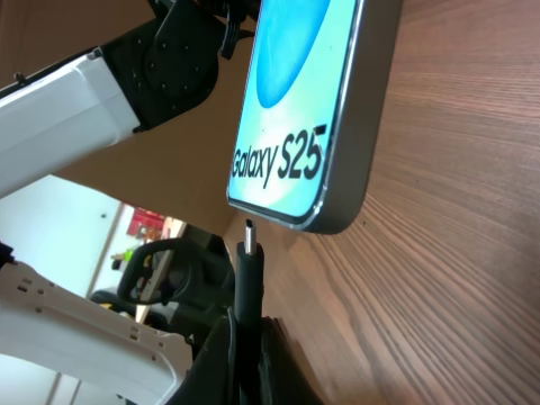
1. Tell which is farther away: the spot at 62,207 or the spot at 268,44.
the spot at 62,207
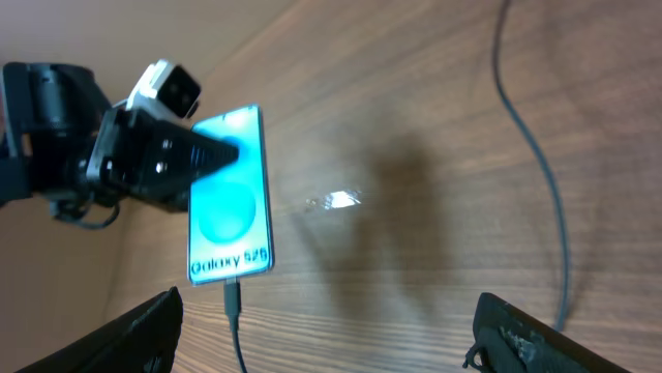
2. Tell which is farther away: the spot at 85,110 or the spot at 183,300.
the spot at 183,300
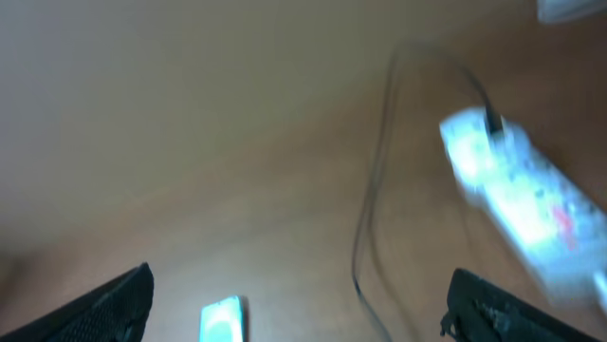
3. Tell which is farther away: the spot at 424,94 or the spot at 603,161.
the spot at 424,94
